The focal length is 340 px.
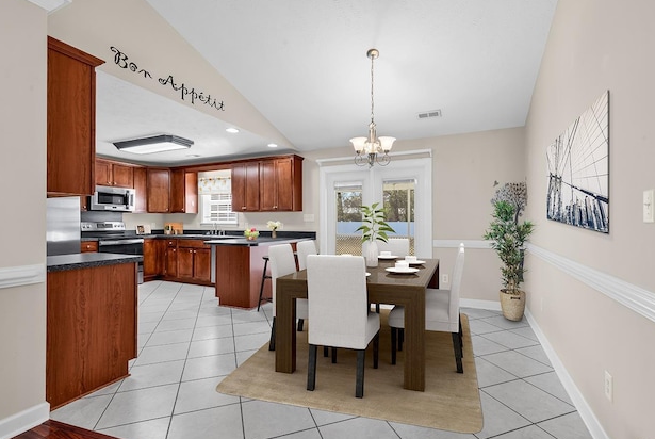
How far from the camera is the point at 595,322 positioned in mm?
1821

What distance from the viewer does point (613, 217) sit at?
1.60 m

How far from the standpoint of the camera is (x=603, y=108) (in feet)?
5.54

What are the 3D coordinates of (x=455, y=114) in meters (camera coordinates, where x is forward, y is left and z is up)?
(4.16, -1.55, 1.27)

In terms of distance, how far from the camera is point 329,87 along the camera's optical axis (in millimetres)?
3906

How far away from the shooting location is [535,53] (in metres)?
3.15

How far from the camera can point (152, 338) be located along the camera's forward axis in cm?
330

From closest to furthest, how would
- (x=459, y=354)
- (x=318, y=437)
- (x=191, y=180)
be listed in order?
(x=318, y=437) → (x=459, y=354) → (x=191, y=180)

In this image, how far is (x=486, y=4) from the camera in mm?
2690

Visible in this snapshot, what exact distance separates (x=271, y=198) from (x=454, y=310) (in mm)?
3652

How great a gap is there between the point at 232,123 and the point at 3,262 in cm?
277

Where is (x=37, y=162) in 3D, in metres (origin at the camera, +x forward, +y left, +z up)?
(1.91, 1.61, 0.32)

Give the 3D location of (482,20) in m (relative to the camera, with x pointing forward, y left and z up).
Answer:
(2.84, -1.29, 1.64)

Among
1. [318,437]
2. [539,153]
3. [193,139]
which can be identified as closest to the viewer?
[318,437]

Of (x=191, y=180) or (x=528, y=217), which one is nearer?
(x=528, y=217)

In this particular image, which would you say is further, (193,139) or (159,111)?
(193,139)

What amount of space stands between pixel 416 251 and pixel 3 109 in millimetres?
4325

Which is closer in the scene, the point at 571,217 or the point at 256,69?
the point at 571,217

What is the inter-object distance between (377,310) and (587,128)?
8.06ft

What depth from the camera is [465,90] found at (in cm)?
372

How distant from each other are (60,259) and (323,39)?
109 inches

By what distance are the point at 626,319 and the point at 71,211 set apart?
4.63 m

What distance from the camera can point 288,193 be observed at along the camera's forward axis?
5.35 meters
